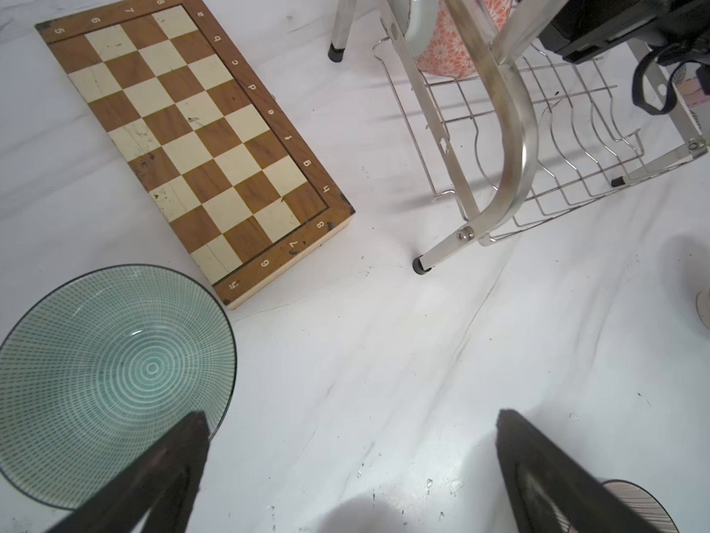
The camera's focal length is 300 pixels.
(1) Quick one: depth of the spot at pixel (x=708, y=223)? No need to be exact. Spell it out.
Solution: sixteen inches
(2) From the camera, how far is the spot at pixel (x=538, y=276)? No need to be exact. Spell it out.
Solution: thirteen inches
(3) how far away is the spot at pixel (x=195, y=461) from the camera in this shot
No need to be exact. Spell it out.
Solution: four inches
(4) What distance is the spot at pixel (x=128, y=342) from the camera at? No need to be exact. Spell it out.
Solution: eight inches
(5) Not the pixel distance, the real one: how far is the spot at pixel (x=195, y=461) from the spot at pixel (x=538, y=276)? No need to be exact. Spell it out.
Solution: thirteen inches
(6) I need to know which is nearer the camera, the spot at pixel (x=674, y=196) or the spot at pixel (x=307, y=32).
Solution: the spot at pixel (x=307, y=32)
(7) I want to know how far the spot at pixel (x=495, y=47) is from the camera. No need to be exact. Spell it out.
Solution: six inches
